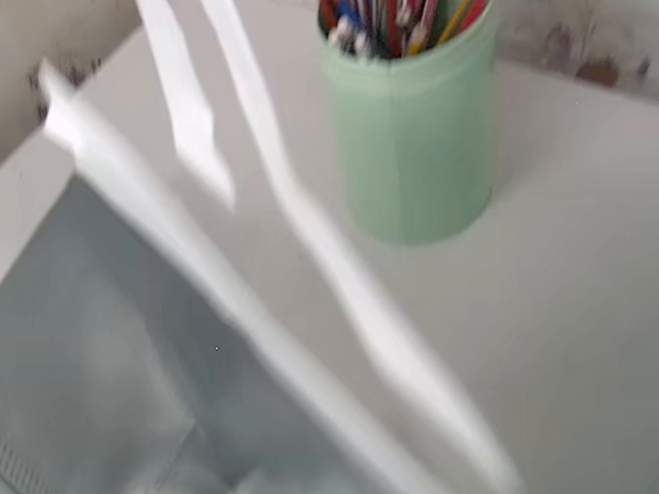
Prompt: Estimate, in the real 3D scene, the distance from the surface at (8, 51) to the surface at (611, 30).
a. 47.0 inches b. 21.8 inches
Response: b

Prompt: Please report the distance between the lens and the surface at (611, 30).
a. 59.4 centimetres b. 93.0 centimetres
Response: a

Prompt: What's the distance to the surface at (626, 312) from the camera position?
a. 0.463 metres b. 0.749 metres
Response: a

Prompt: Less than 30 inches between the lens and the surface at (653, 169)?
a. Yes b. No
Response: a

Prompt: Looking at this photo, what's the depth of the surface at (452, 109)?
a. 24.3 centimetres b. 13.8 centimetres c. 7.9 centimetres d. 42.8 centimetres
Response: d

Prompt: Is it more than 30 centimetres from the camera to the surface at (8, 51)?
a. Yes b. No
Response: a

